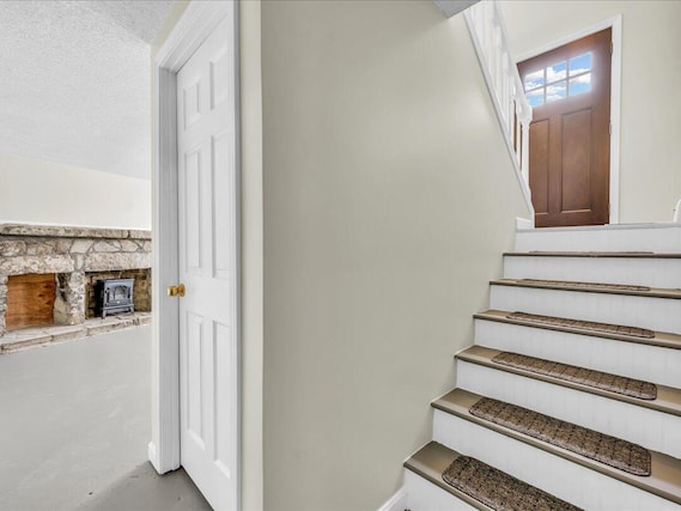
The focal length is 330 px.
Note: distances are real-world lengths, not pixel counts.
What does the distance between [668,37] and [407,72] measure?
2.92 meters

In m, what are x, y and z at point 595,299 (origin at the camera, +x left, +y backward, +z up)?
(-1.25, -1.61, -0.22)

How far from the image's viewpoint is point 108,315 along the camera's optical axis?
461 cm

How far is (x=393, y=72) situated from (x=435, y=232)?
0.70 m

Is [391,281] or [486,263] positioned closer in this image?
[391,281]

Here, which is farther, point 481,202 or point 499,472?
point 481,202

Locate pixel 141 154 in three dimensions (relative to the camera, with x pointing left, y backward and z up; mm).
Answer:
(2192, -3708, 1114)

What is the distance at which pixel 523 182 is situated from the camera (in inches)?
98.2

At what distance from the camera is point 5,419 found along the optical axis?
82.3 inches

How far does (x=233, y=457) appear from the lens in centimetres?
105

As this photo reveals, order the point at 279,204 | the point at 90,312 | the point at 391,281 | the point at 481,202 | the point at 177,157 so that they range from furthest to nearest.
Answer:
the point at 90,312
the point at 481,202
the point at 177,157
the point at 391,281
the point at 279,204

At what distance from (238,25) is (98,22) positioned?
3.38 ft

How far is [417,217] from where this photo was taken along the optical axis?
4.69 ft

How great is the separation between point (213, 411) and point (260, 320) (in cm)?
61

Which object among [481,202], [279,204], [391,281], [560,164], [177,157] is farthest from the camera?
[560,164]

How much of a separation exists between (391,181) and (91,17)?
1.55 metres

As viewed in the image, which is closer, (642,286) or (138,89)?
(642,286)

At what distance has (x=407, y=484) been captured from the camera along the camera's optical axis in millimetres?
1379

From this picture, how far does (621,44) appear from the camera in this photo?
115 inches

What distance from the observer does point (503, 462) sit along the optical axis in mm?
1317

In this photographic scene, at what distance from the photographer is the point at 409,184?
1395mm

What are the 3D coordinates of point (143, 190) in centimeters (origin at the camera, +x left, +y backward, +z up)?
(287, -488, 94)

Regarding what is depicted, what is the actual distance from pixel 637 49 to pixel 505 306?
2807 millimetres
